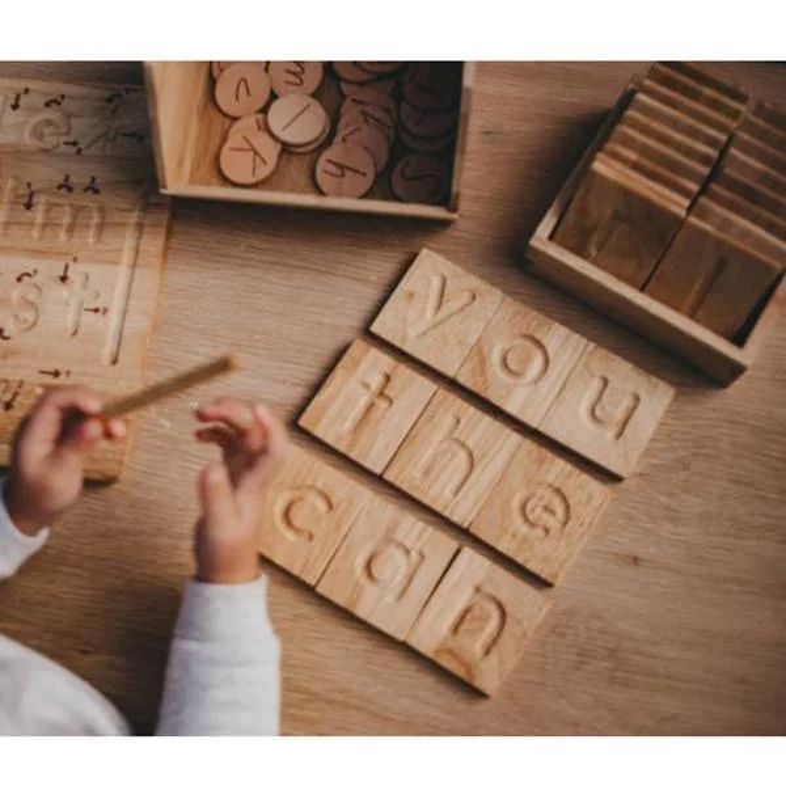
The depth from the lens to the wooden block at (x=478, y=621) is 28.2 inches.
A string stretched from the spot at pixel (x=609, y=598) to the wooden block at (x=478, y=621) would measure 2.8 inches.
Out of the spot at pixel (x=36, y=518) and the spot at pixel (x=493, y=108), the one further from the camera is the spot at pixel (x=493, y=108).
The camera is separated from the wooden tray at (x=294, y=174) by 30.7 inches.
